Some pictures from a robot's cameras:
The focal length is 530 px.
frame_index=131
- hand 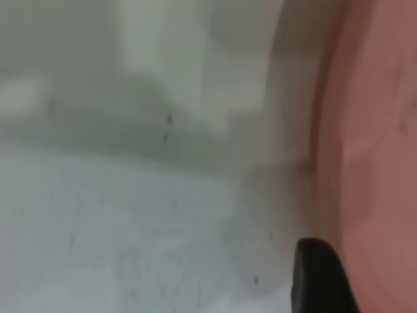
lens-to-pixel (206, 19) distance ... 5.3 inches
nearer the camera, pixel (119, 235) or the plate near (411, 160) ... pixel (119, 235)
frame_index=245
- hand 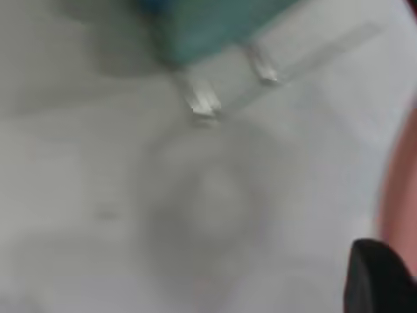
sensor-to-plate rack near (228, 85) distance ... 15.1 inches
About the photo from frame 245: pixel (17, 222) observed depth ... 10.0 inches
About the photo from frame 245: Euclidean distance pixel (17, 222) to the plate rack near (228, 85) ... 7.4 inches
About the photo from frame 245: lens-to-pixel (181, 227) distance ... 12.6 inches
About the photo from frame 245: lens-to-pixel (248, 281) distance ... 13.6 inches
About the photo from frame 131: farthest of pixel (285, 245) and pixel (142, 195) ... pixel (285, 245)
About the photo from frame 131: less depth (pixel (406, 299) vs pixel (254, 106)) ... pixel (254, 106)
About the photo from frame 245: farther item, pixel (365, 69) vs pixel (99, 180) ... pixel (365, 69)
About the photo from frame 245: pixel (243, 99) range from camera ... 15.4 inches
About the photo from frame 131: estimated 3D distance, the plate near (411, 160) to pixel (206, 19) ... 3.2 inches
